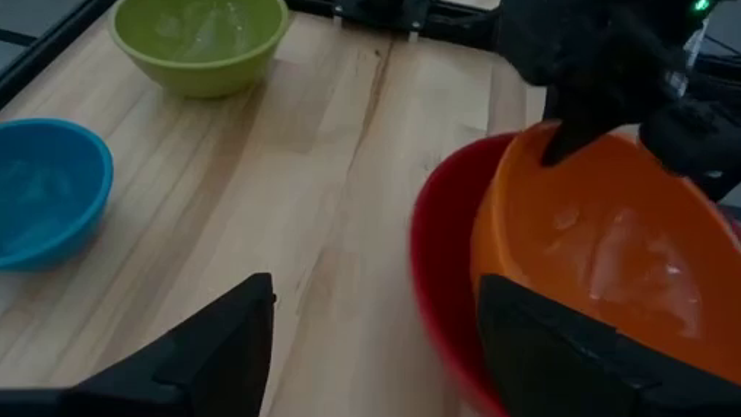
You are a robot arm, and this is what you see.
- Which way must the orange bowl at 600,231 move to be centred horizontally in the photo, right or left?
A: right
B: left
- B
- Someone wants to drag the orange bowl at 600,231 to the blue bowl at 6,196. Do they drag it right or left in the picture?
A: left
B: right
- A
